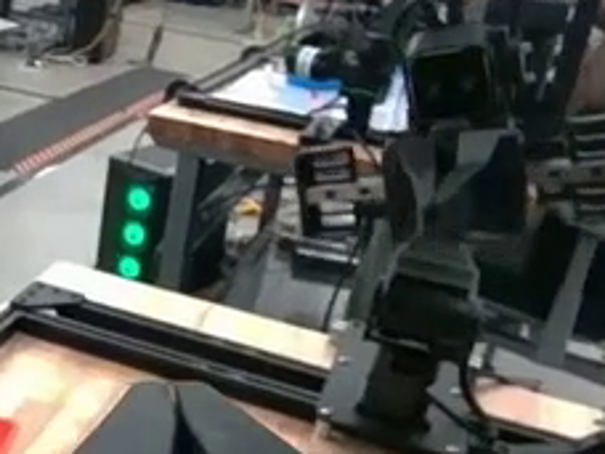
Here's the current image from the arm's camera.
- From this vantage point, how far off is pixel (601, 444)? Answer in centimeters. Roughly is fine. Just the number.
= 77
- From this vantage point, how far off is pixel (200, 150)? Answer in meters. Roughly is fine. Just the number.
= 1.84
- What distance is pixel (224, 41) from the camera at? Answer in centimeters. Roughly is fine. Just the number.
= 542
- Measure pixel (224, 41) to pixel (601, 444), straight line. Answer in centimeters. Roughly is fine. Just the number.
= 489
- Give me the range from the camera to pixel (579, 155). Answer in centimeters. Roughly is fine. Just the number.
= 55
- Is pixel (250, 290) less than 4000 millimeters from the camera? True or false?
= True
